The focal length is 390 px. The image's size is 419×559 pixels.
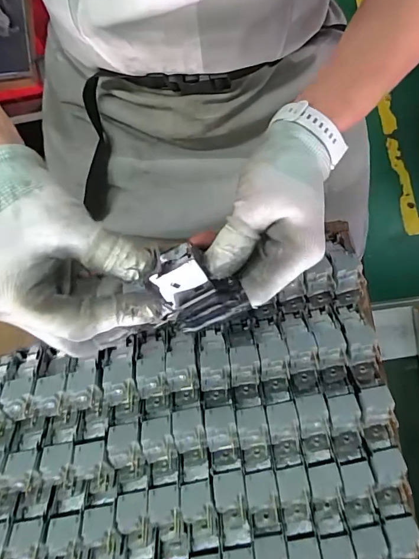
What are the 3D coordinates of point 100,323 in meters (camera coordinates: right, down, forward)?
(-0.060, 0.021, 0.232)

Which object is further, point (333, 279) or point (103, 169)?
point (103, 169)

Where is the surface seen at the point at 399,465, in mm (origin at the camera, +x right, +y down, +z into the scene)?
(144, 133, 310)

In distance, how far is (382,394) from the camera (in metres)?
0.31

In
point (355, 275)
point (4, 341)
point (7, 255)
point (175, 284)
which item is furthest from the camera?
point (4, 341)

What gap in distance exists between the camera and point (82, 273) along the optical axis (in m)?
0.27

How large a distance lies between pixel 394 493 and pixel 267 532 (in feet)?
0.34

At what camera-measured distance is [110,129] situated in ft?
1.33

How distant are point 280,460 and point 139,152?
320 mm

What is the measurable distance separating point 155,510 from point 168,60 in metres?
0.35

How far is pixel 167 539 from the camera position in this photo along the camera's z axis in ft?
1.13

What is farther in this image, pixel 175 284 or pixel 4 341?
pixel 4 341

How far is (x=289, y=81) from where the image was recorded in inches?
14.70

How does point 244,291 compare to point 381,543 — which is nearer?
point 244,291

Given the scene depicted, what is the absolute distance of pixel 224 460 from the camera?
1.079ft

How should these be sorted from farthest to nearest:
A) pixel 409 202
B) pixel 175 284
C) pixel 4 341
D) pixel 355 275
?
1. pixel 409 202
2. pixel 4 341
3. pixel 355 275
4. pixel 175 284

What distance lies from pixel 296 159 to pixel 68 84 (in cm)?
29.8

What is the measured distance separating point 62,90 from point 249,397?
36.4cm

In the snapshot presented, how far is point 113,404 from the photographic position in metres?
0.33

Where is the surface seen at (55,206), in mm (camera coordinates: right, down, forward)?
(-85, -44, 219)

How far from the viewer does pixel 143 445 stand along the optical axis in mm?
316

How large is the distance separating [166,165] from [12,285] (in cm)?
24.1

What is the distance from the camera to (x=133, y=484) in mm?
336
